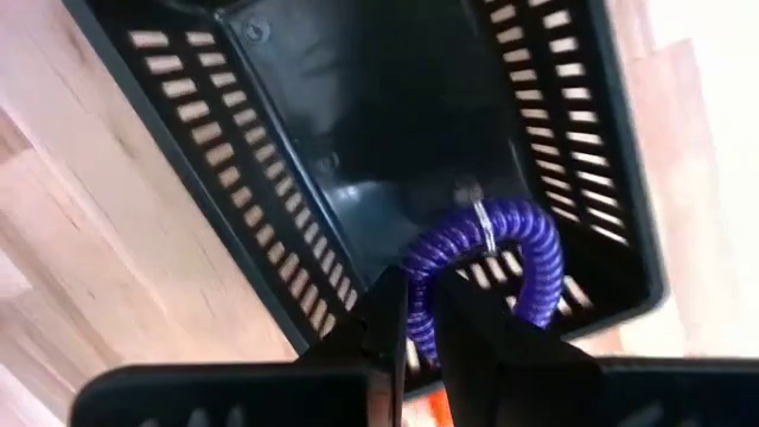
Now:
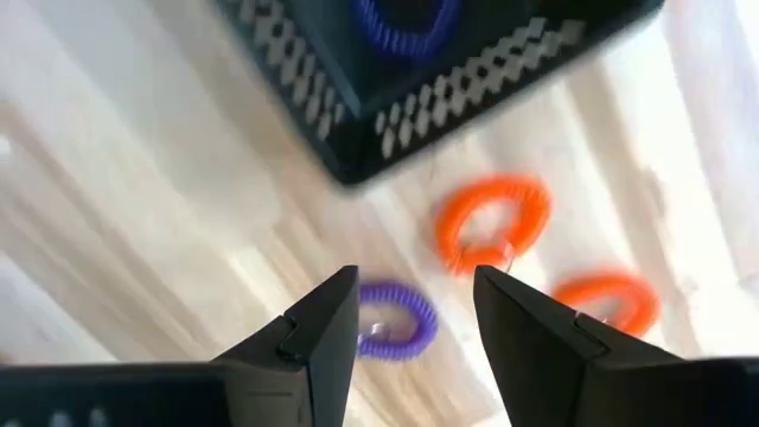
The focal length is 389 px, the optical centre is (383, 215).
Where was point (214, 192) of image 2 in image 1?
[225, 339]
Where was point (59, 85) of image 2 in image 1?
[87, 240]
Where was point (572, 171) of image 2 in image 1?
hidden
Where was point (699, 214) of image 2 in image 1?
hidden
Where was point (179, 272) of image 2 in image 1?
hidden
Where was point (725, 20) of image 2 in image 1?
[727, 243]
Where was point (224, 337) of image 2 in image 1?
out of view
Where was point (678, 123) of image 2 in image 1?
[674, 322]
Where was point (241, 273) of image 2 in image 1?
hidden
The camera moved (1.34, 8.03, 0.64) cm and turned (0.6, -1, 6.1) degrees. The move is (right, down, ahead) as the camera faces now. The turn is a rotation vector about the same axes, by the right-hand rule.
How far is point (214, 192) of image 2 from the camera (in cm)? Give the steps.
Same point in image 1: (225, 339)
Lens distortion: small
Corrected for the turn = (225, 339) rotated by (-0.6, 1, -6.1) degrees = (246, 358)
Parallax in y = 358 - 192 = 166 px
Pixels from centre = 358 - 215 = 143 px
Depth = (focal length × move down - pixels from centre × move ahead) / parallax = (389 × 8.03 - 143 × 0.64) / 166 = (3123.67 - 91.52) / 166 = 3032.15 / 166 = 18.3 cm
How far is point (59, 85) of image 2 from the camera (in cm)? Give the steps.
Same point in image 1: (87, 240)
Lens distortion: small
Corrected for the turn = (87, 240) rotated by (-0.6, 1, -6.1) degrees = (102, 274)
Parallax in y = 274 - 85 = 189 px
Pixels from centre = 274 - 215 = 59 px
Depth = (focal length × move down - pixels from centre × move ahead) / parallax = (389 × 8.03 - 59 × 0.64) / 189 = (3123.67 - 37.76) / 189 = 3085.91 / 189 = 16.3 cm
